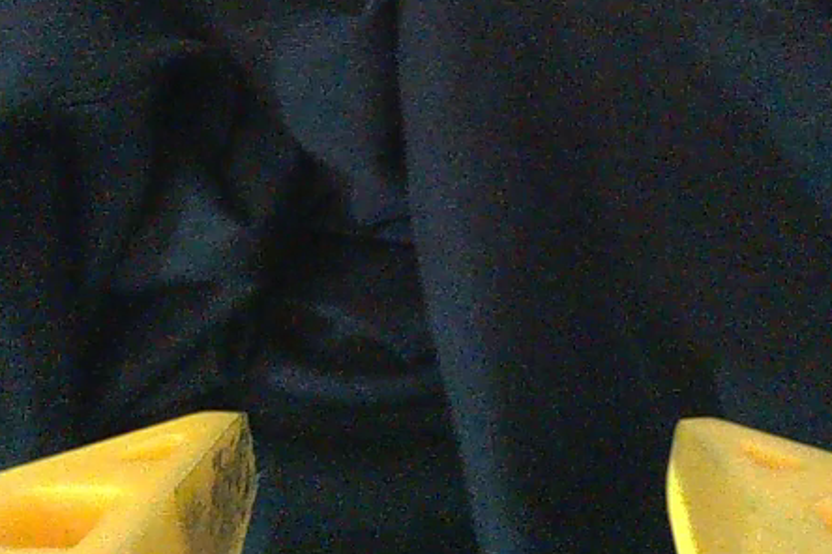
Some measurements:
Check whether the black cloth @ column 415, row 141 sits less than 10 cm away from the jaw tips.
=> yes
